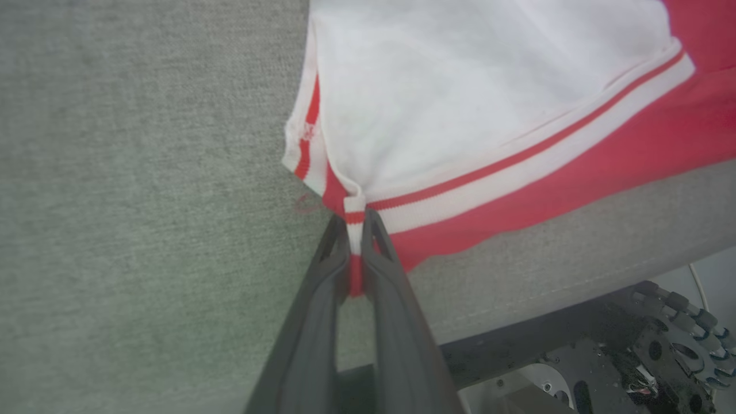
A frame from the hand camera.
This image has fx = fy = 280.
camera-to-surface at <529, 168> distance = 4.4 inches
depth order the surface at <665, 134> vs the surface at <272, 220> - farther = the surface at <665, 134>
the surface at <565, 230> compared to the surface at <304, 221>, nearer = the surface at <304, 221>
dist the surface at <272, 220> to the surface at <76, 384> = 3.6 inches
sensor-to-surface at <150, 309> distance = 3.7 inches
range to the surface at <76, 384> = 3.6 inches
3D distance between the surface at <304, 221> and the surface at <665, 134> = 6.5 inches
